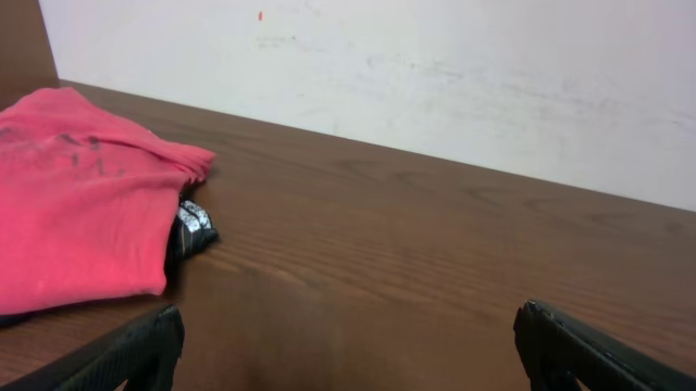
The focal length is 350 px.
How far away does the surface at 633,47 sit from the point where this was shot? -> approximately 0.507 metres
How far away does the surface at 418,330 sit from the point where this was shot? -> approximately 0.301 metres
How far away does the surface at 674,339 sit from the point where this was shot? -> approximately 0.349 metres
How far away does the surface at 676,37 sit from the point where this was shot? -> approximately 0.497 metres
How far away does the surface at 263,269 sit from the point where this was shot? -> approximately 0.327 metres
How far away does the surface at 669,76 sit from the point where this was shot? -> approximately 0.521 metres
